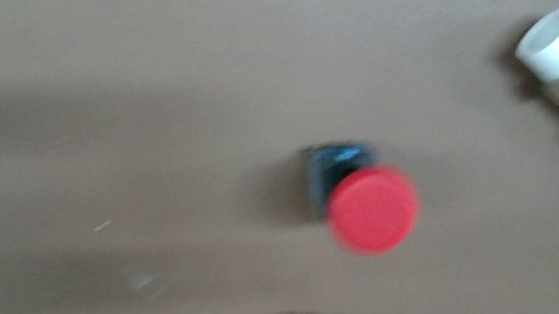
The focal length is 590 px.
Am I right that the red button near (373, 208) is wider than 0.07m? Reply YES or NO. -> NO
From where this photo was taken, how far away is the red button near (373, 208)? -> 0.260m
